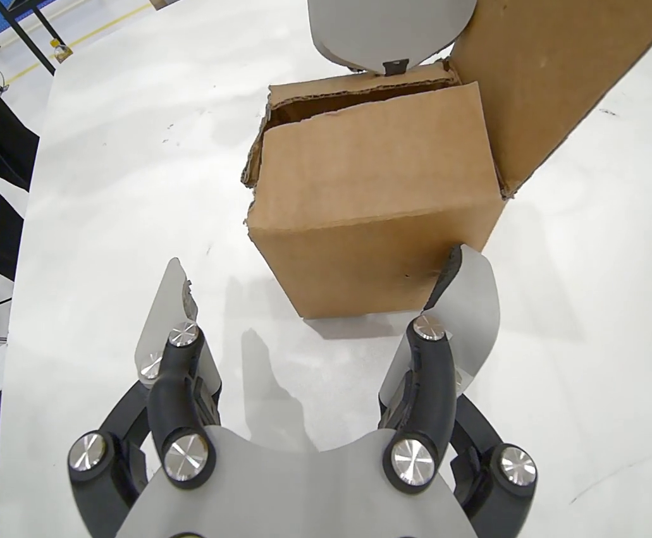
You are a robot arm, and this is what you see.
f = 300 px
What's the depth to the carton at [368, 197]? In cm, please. 9.6 centimeters
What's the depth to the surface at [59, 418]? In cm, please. 16.4 centimeters
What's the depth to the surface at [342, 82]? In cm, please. 12.4 centimeters
